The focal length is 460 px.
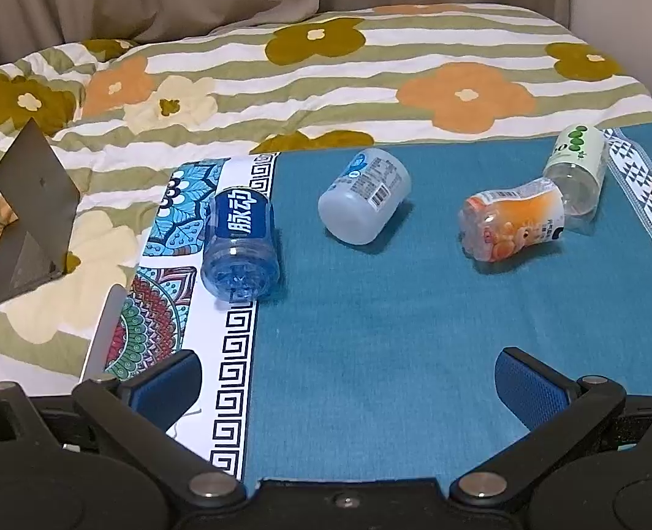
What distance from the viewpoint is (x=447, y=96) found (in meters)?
0.892

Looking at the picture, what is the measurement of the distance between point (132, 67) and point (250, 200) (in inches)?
41.66

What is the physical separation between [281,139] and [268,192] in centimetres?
42.3

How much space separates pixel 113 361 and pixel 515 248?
354mm

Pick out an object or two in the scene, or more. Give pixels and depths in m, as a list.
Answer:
- grey laptop (30, 216): 0.646 m
- orange cartoon cup (511, 222): 0.349 m
- barcode (383, 193): 0.391 m
- blue-label cup (239, 244): 0.363 m
- green-dot cup (578, 167): 0.371 m
- teal tablecloth (388, 314): 0.370 m

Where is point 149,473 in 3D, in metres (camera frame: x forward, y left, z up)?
(0.065, 0.029, -0.034)

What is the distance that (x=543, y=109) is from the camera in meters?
0.817

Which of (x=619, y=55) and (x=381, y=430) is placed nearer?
(x=381, y=430)

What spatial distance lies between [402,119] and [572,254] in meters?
0.561

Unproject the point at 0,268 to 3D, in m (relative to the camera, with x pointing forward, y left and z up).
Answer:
(0.719, 0.629, -0.013)

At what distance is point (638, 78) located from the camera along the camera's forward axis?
994 millimetres

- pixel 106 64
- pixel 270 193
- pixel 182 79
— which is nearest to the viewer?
pixel 270 193

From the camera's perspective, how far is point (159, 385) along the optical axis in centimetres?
11.3

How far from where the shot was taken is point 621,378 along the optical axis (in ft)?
0.978

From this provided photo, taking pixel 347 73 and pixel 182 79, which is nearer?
pixel 347 73

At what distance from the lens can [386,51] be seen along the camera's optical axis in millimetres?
1023

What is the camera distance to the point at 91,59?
1278 mm

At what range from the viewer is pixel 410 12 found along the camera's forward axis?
117.9cm
